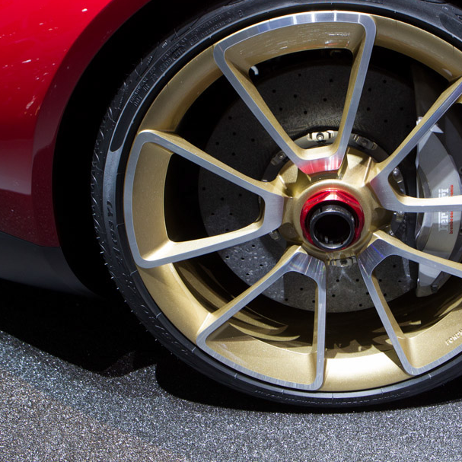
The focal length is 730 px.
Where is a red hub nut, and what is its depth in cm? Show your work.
Position in the image: (332, 220)
Opposite edges: (301, 222), (363, 217)
Apparent size = sqrt((363 - 301)^2 + (222 - 217)^2) = 62 px
Physical size ≈ 8.4 cm
Distance from the camera = focal length * physical size / apparent size = 730 * 8.4 / 62 = 98.9 cm
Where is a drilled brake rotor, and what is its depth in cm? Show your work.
Position in the image: (262, 160)
Opposite edges: (286, 302), (317, 64)
Apparent size = sqrt((317 - 286)^2 + (302 - 64)^2) = 240 px
Physical size ≈ 35.5 cm
Distance from the camera = focal length * physical size / apparent size = 730 * 35.5 / 240 = 108.0 cm
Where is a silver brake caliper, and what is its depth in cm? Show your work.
Position in the image: (441, 182)
Opposite edges: (435, 291), (448, 118)
Apparent size = sqrt((448 - 435)^2 + (291 - 118)^2) = 173 px
Physical size ≈ 25.2 cm
Distance from the camera = focal length * physical size / apparent size = 730 * 25.2 / 173 = 106.3 cm
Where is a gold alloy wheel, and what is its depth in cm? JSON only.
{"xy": [363, 210], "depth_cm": 100.9}
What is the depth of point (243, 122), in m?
1.075
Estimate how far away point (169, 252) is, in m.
1.010
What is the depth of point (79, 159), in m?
1.017
